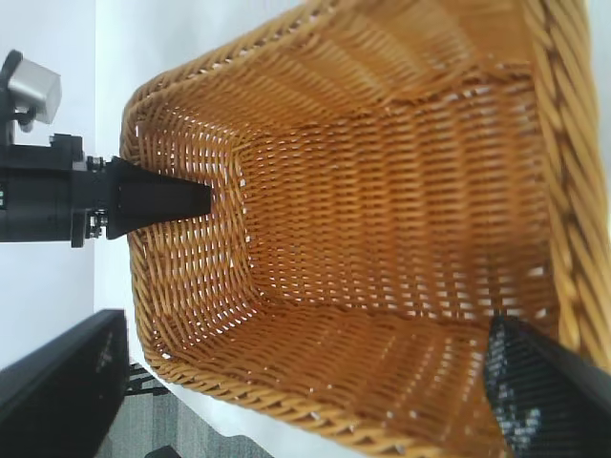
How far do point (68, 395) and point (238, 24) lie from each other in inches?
16.88

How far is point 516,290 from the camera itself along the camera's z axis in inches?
10.20

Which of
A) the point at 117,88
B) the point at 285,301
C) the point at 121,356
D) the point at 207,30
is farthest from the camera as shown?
the point at 117,88

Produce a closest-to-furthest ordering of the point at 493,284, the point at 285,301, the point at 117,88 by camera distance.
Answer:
the point at 493,284, the point at 285,301, the point at 117,88

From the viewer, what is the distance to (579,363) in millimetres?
95

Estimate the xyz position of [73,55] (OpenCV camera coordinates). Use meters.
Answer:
(-0.334, -0.230, 0.700)

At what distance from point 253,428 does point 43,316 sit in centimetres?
48.1

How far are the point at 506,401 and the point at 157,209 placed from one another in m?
0.247

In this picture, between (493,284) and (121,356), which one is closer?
(121,356)

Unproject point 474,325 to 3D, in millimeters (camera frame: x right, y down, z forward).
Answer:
(93, 61, 276)

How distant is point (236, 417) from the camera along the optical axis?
48.7 centimetres

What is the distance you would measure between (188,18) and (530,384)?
0.522 meters

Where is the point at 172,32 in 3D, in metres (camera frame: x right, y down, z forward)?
(-0.153, -0.207, 0.553)

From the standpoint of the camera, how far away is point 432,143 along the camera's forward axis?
0.944ft

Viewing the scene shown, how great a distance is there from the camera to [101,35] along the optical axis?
694mm

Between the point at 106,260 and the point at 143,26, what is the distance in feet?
1.152

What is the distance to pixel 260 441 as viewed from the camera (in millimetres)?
463

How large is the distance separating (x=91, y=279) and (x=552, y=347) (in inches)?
32.63

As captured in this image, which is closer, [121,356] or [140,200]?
[121,356]

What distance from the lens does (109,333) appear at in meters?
0.108

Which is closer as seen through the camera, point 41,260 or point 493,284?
point 493,284

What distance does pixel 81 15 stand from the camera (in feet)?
2.281

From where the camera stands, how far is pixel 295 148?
1.200 feet
